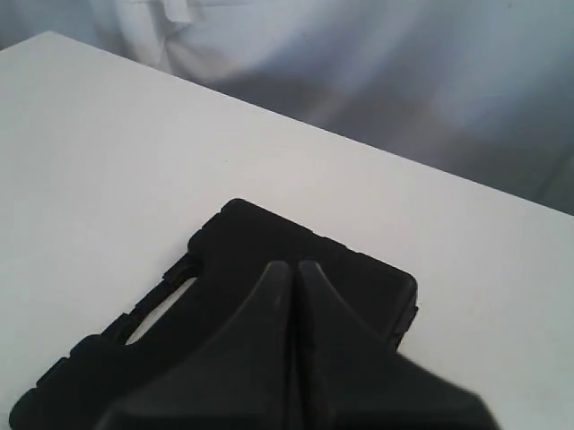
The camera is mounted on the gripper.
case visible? Yes
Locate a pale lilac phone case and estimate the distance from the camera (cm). I'd need a view that shows the pale lilac phone case, and this one doesn't.
